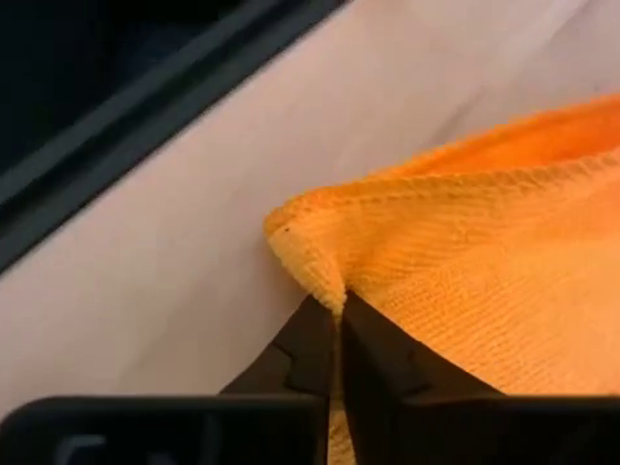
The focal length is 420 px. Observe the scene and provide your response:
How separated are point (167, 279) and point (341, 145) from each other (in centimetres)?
6.1

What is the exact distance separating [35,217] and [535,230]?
5.29 inches

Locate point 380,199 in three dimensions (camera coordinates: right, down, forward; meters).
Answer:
(0.018, -0.009, 0.111)

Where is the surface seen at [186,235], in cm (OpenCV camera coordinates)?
(-3.2, 0.1, 10.6)

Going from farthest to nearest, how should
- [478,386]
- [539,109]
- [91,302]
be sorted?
[539,109]
[91,302]
[478,386]

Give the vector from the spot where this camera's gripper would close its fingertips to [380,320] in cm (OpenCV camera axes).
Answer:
(0.7, -0.1, -2.3)

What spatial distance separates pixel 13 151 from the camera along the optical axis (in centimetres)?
9.9

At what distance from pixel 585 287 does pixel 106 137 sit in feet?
0.46

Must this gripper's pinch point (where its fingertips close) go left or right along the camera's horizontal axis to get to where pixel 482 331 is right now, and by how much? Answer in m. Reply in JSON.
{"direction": "right", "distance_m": 0.040}

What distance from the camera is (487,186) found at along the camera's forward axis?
0.385 feet

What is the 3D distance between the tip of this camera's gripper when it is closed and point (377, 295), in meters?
0.01

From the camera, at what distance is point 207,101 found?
11.5 cm

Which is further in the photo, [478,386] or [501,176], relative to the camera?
[501,176]

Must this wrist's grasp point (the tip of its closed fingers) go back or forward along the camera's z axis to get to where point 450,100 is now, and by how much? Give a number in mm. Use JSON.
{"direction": "forward", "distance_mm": 23}

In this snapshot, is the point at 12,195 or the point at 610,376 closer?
the point at 12,195

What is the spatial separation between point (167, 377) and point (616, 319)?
0.13 metres

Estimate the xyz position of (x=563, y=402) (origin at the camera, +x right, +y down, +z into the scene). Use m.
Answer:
(0.022, 0.015, 0.036)

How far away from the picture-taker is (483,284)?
0.385 feet

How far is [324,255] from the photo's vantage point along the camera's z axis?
105 millimetres

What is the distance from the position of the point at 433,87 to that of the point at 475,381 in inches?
3.85

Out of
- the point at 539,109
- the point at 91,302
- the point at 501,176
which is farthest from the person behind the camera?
the point at 539,109

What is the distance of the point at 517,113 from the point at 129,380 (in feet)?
0.45

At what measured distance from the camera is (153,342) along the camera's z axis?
3.86 inches

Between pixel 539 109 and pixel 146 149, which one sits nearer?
pixel 146 149

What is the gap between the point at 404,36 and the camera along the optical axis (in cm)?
13.5

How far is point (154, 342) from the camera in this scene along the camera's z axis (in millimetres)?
98

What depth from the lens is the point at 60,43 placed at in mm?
108
